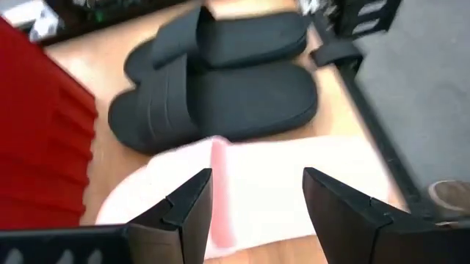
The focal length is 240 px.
(1) Let me know if the pink slide at (260, 213) or the black slide at (253, 102) is nearer to the fingertips.
Solution: pink slide
(2) What forward distance along the tool axis separates the fingertips from the strap at (162, 114)? Use cm. Number only.
Solution: 14.7
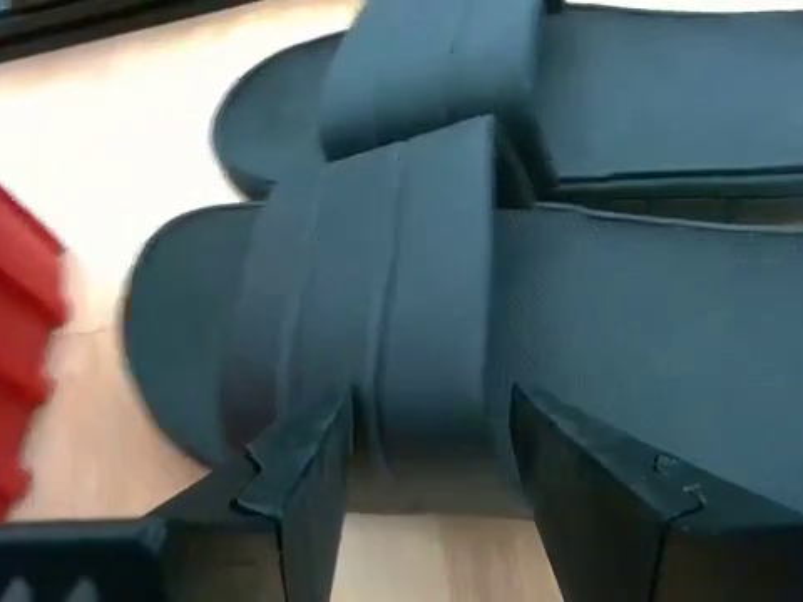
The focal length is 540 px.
(3) What forward distance along the tool axis separates the fingertips from the strap at (434, 66)? Use cm. Number only.
Solution: 7.3
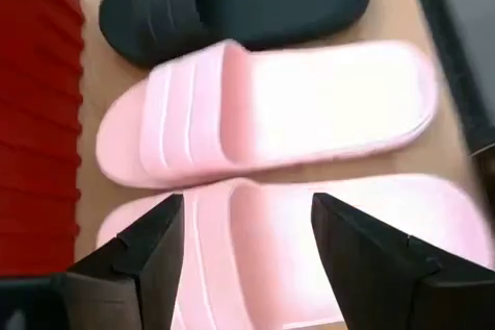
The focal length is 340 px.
(4) What forward distance along the tool axis separates the fingertips from the black slide at (270, 1)? Use cm. Number only.
Solution: 20.1
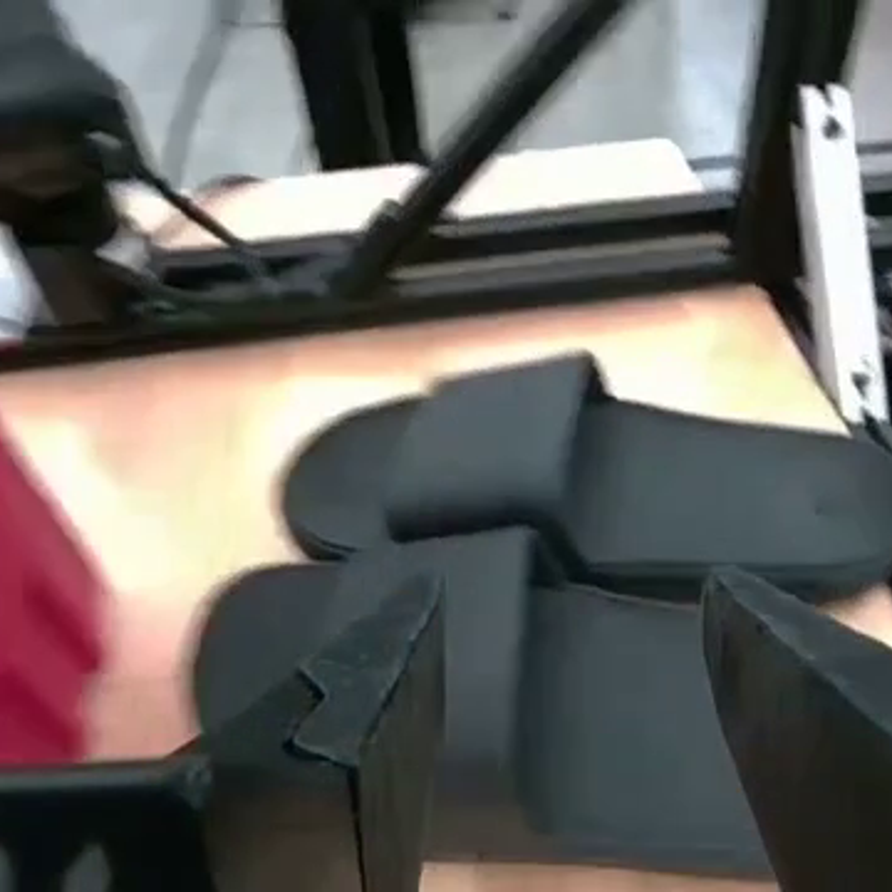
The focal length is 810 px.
(5) What forward distance along the tool axis separates the fingertips from the strap at (479, 479)? Use cm. Number only.
Solution: 17.2
